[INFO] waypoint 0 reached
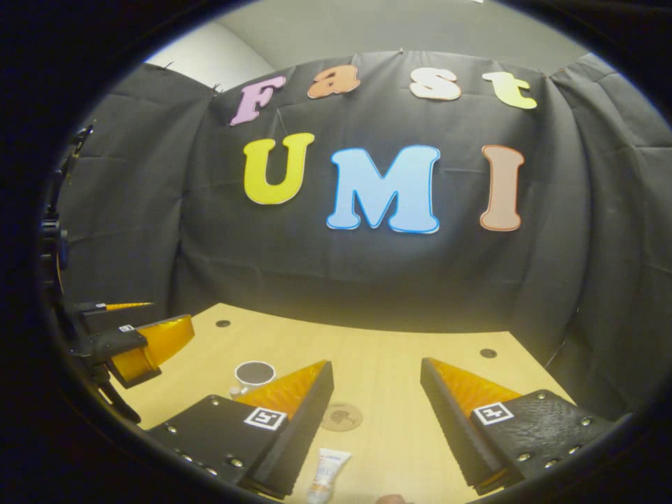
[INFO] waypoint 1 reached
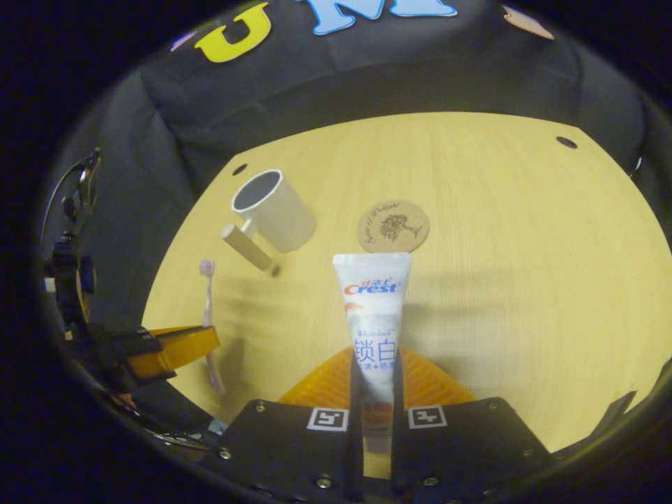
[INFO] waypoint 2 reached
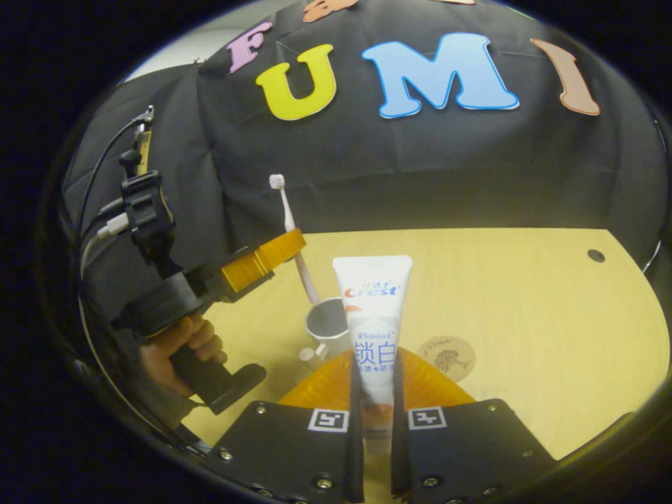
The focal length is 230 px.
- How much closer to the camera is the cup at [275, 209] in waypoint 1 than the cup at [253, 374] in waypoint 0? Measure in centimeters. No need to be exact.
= 10
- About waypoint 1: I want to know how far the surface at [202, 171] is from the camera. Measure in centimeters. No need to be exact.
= 90
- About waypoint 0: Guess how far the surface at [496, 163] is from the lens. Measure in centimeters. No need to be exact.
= 51
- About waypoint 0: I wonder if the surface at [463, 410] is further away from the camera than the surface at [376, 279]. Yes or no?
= no
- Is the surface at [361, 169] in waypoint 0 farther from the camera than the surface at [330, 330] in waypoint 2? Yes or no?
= yes
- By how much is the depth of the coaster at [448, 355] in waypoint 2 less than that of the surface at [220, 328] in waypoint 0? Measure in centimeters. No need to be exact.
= 36
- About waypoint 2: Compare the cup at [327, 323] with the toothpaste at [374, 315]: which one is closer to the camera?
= toothpaste
